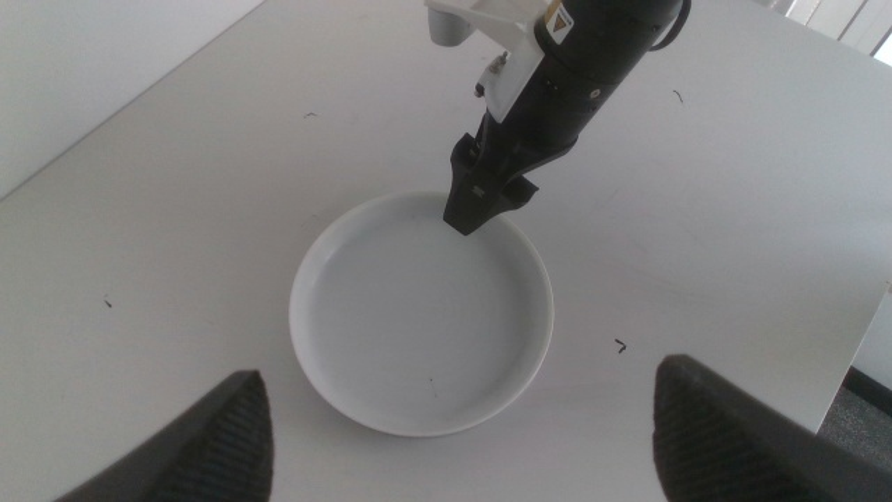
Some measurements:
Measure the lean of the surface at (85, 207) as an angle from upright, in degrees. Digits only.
90
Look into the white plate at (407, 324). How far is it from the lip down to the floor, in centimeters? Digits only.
1.9
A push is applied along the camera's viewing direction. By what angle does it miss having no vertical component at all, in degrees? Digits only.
59
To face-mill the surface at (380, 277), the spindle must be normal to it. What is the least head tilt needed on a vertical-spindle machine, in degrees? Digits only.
1
